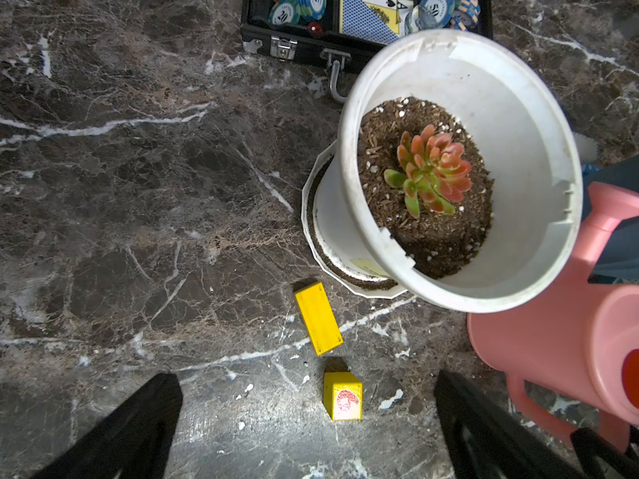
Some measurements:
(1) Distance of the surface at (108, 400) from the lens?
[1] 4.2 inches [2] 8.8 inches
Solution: 2
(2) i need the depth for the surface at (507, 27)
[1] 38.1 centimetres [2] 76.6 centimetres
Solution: 1
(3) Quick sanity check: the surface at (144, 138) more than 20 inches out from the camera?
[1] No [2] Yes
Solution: 1
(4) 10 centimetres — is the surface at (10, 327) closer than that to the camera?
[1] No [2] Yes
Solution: 1
